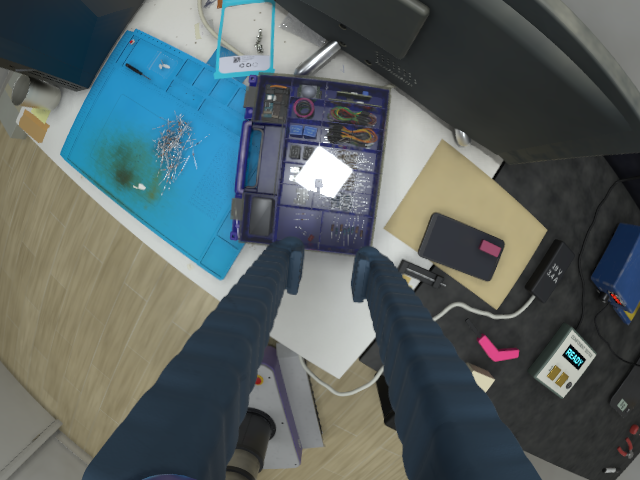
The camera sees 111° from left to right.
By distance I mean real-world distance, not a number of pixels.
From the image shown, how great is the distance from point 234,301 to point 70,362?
202.8 cm

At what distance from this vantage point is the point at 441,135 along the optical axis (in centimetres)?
49.9

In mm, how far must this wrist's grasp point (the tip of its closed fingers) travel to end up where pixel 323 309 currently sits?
262

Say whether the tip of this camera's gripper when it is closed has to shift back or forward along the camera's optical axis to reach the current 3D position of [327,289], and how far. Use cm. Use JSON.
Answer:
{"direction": "forward", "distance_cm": 24.0}

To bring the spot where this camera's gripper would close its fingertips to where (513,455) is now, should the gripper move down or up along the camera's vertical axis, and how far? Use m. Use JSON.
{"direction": "down", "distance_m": 0.026}

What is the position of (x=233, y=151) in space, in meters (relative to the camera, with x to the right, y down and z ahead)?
(-0.140, -0.144, 0.509)

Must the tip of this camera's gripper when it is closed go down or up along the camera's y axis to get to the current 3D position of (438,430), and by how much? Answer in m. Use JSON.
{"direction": "down", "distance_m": 0.025}

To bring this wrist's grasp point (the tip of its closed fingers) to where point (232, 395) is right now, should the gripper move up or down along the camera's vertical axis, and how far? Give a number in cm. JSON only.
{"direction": "down", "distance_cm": 1.7}

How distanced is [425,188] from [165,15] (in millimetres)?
576

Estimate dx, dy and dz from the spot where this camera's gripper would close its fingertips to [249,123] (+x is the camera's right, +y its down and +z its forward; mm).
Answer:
(-110, -196, 150)

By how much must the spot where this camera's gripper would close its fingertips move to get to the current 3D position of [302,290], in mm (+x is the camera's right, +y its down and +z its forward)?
(-37, 58, 242)

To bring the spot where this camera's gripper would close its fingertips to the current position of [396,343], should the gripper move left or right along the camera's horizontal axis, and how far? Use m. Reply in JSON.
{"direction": "right", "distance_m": 0.026}

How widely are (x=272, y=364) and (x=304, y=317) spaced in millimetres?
705

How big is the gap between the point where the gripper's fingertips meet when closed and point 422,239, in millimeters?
268

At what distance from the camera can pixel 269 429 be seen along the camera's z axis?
112.9cm

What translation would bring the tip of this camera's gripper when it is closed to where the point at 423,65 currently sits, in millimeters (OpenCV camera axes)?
(121, -243, 54)

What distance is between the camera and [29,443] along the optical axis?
3.960 feet

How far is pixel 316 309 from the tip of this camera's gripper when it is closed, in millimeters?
263

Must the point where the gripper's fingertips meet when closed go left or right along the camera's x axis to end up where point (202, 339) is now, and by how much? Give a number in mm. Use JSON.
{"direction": "left", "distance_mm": 47}

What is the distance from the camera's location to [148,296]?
53.07 inches
